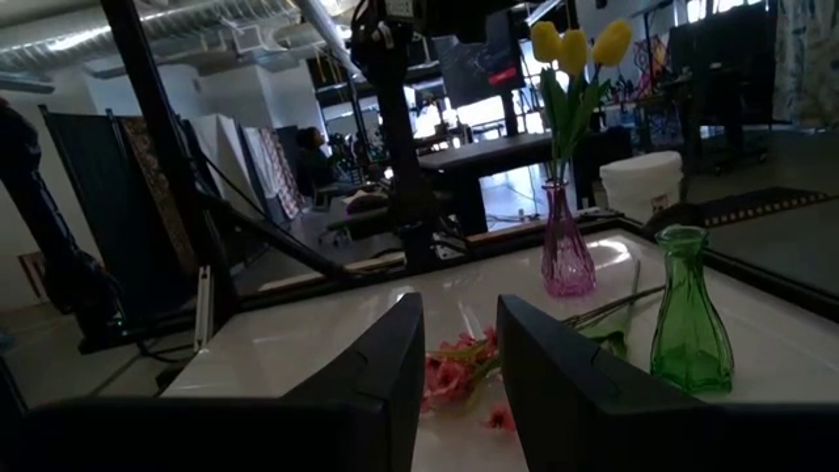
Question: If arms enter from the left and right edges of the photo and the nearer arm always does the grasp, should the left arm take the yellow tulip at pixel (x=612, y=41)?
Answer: No

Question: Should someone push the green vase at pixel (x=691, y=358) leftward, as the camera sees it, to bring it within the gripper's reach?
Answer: Yes

